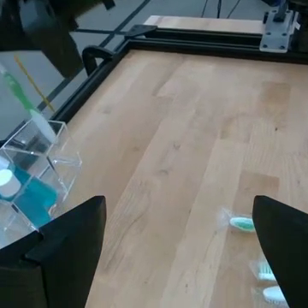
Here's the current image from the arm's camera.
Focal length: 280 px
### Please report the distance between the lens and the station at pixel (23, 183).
It's roughly 305 mm from the lens.

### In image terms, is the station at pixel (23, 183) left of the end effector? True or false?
True

